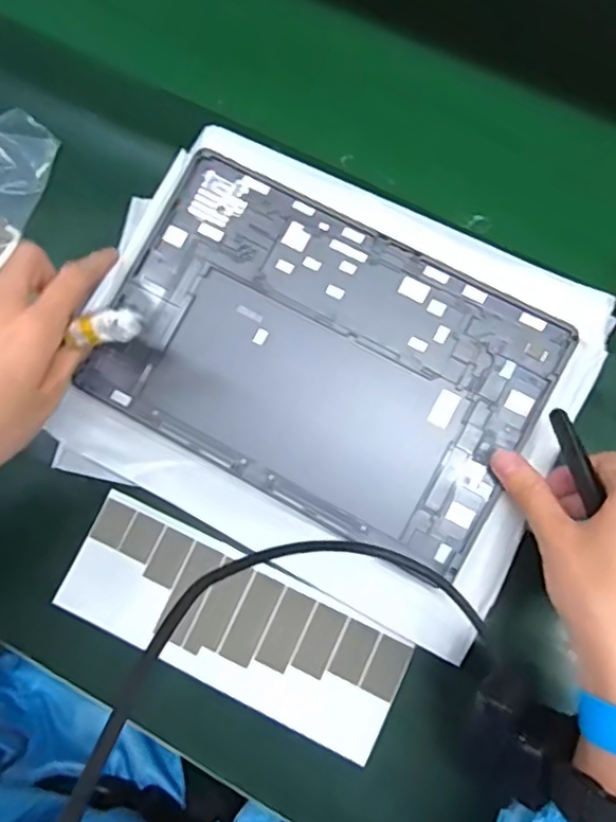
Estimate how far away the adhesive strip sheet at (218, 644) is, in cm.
41.3
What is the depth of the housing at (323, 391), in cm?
39.0
